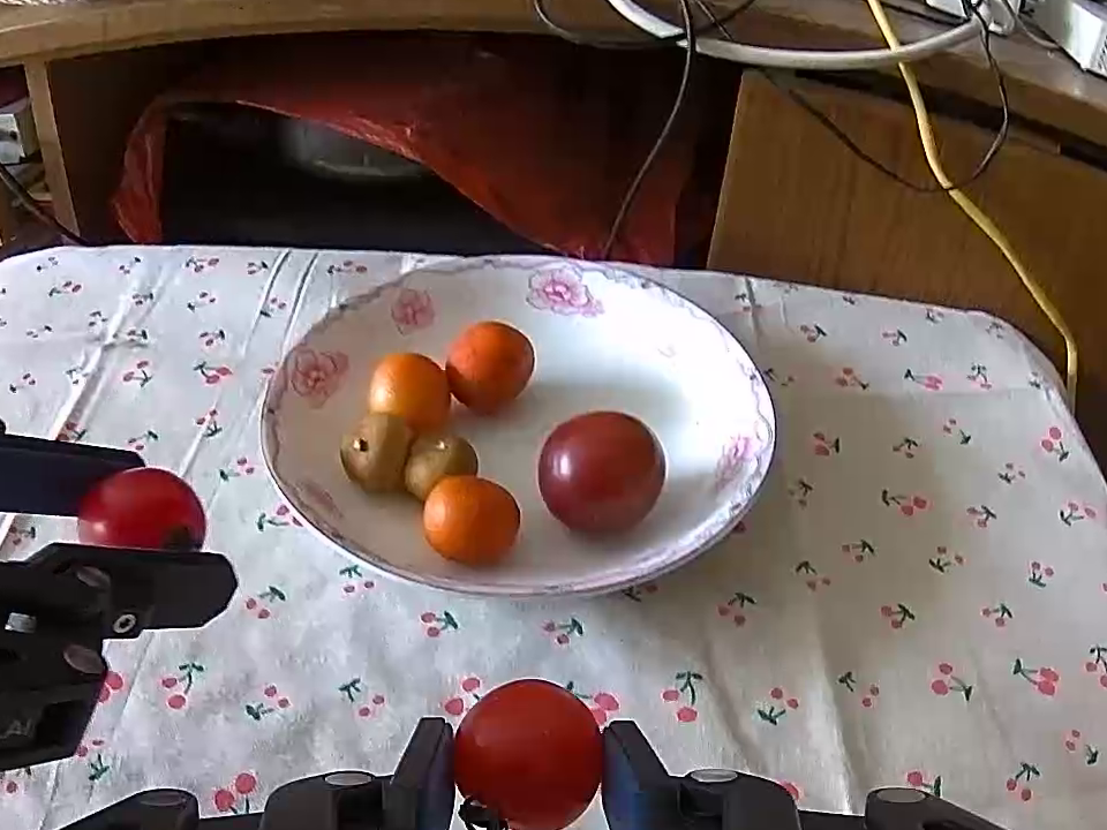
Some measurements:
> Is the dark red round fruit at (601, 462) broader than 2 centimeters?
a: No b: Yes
b
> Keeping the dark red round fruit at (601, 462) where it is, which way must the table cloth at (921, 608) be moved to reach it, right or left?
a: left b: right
a
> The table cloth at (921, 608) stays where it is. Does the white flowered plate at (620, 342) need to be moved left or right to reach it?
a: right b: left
a
